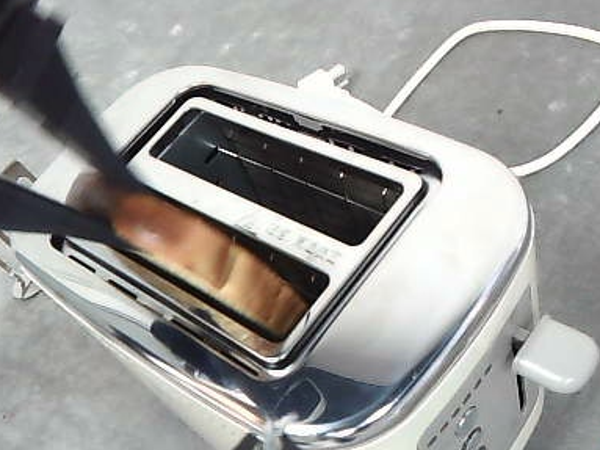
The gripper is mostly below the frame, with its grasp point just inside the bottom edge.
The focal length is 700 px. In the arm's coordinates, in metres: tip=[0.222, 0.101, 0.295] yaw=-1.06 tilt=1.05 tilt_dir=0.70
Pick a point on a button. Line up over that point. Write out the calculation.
Button: pixel (558, 358)
Going straight down, the gripper lands: below the image
Offset right in the image ≈ 0.073 m
Offset up in the image ≈ 0.098 m
Image right, in the arm's axes = (cos(yaw), sin(yaw)) = (cos(-1.06), sin(-1.06)) = (0.489, -0.872)
Image up, in the arm's axes = (-sin(yaw), cos(yaw)) = (0.872, 0.489)
Move = offset right × image right + offset up × image up = 0.073 × (0.489, -0.872) + 0.098 × (0.872, 0.489) = (0.121, -0.016) m
Target = tip + move = (0.222, 0.101) + (0.121, -0.016) = (0.343, 0.085) m
Distance to move = √(0.121² + (-0.016)²) = 0.122 m
Lined up already (within 0.02 m)? 0.122 ≥ 0.02, so no
